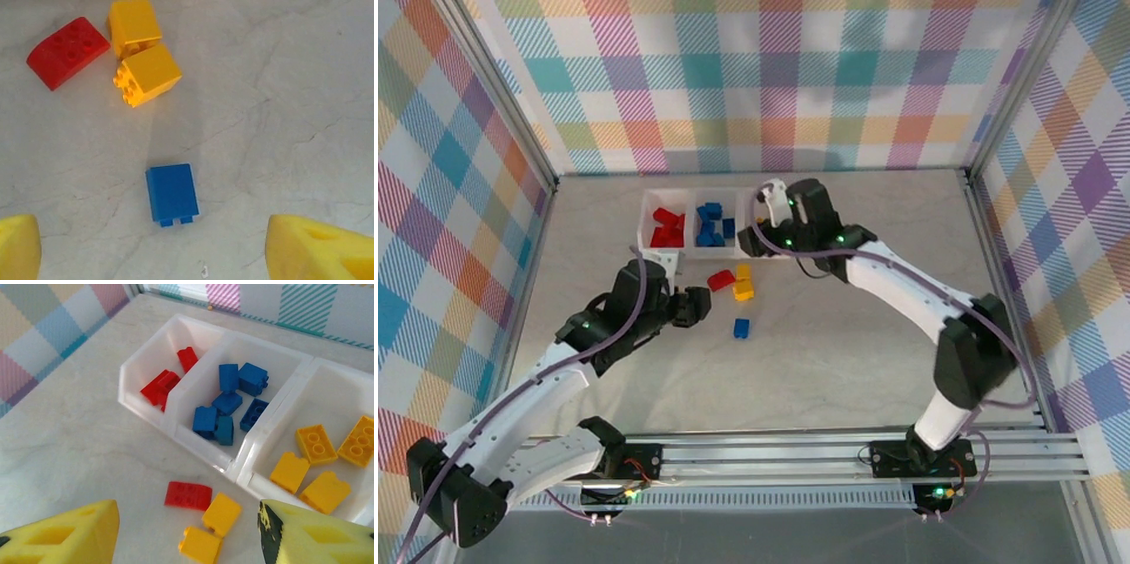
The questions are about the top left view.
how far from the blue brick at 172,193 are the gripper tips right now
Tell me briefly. Distance from the claw tips to the blue brick at 172,193 is estimated at 19.8 cm.
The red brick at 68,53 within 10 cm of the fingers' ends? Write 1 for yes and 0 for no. 0
